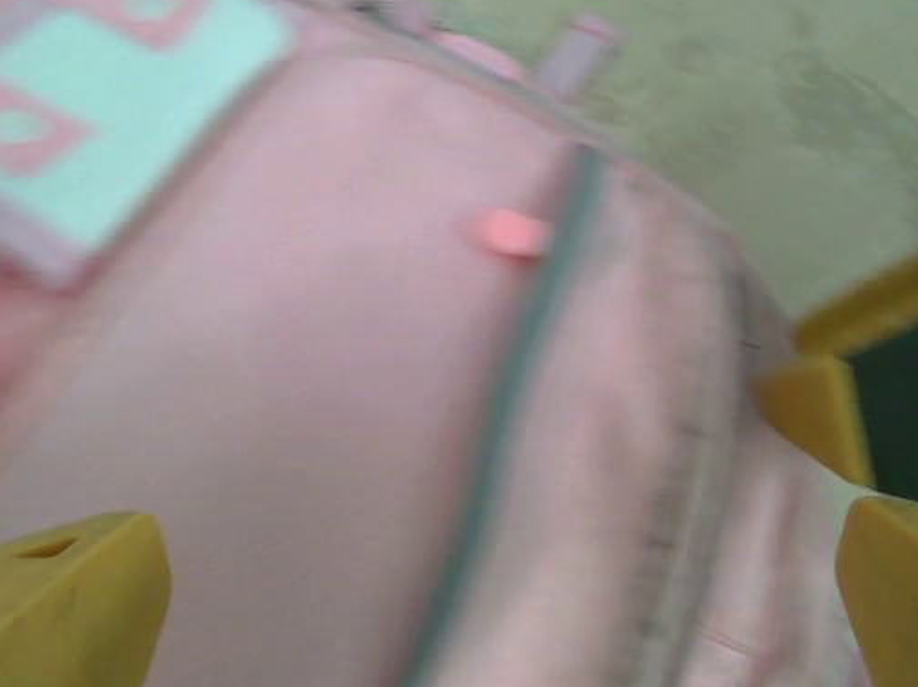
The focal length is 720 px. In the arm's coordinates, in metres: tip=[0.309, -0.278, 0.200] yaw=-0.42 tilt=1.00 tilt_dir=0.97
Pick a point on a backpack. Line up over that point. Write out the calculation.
Backpack: pixel (279, 356)
Spot straight below the gripper: (413, 600)
Gap right in the picture ≈ -0.035 m
Gap up in the picture ≈ 0.052 m
Picture right, in the arm's axes = (cos(yaw), sin(yaw)) = (cos(-0.42), sin(-0.42)) = (0.913, -0.408)
Picture up, in the arm's axes = (-sin(yaw), cos(yaw)) = (0.408, 0.913)
Move = gap right × picture right + gap up × picture up = -0.035 × (0.913, -0.408) + 0.052 × (0.408, 0.913) = (-0.011, 0.062) m
Goal = tip + move = (0.309, -0.278) + (-0.011, 0.062) = (0.298, -0.216) m
Length of the move = √((-0.011)² + 0.062²) = 0.063 m
Lined up before moving (within 0.02 m)? 0.063 ≥ 0.02, so no
